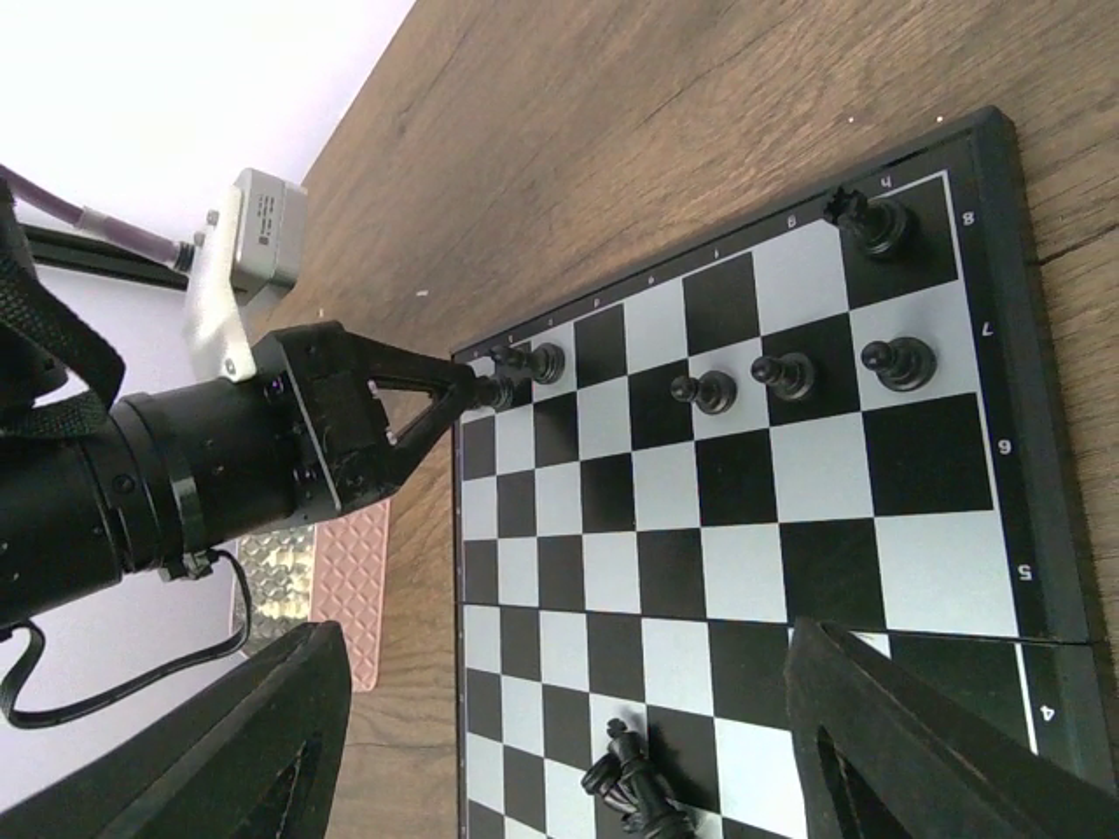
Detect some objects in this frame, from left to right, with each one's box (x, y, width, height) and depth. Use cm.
pink rectangular tray: [309, 500, 81, 192]; 44.8 cm
black and white chessboard: [455, 110, 659, 729]; 21.1 cm

